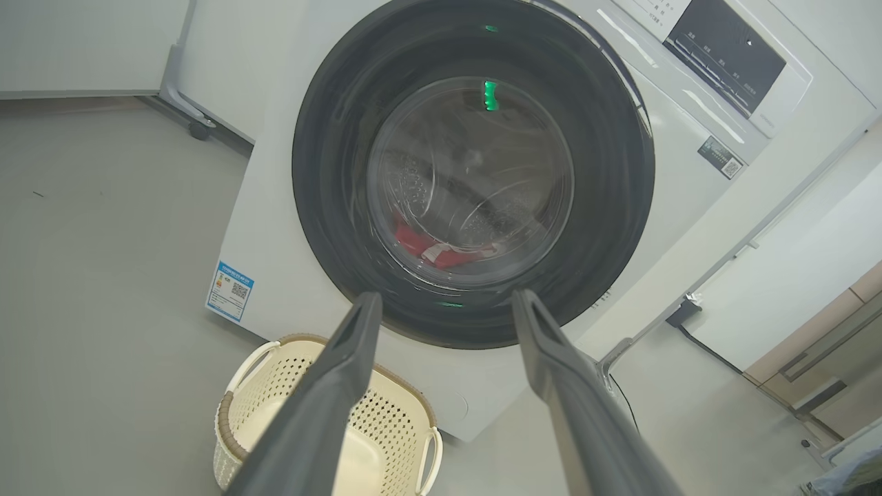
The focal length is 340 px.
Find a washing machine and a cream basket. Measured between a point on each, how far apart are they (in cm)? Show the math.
Washing machine: pixel (506, 140), depth ≈ 43.2 cm
Cream basket: pixel (393, 429), depth ≈ 51.3 cm
Difference in the image plane ≈ 44.7 cm
Depth difference = 51.3 - 43.2 = 8.1 cm
Straight-line distance = √(difference in the image plane² + depth difference²) = √(44.7² + 8.1²) = 45.4 cm
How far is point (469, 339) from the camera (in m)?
0.465
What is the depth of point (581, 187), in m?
0.409
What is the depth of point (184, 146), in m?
0.929
